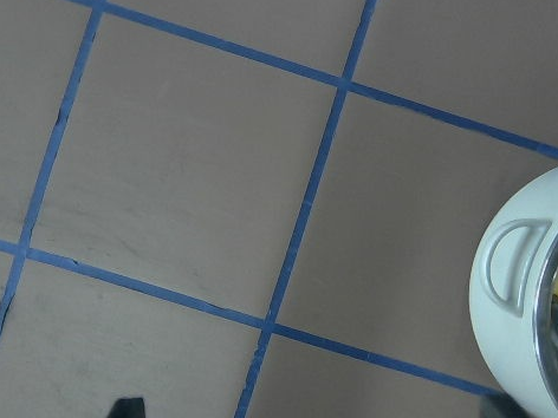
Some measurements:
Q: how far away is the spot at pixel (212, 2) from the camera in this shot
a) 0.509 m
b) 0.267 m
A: a)
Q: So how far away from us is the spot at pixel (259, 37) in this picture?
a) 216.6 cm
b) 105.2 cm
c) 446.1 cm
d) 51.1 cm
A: d)
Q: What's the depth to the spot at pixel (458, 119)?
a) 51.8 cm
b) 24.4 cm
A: a)
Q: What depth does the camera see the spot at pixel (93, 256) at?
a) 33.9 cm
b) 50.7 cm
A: b)
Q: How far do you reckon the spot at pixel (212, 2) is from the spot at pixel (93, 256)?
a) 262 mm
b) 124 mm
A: a)
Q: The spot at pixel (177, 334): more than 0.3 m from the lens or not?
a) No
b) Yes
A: b)
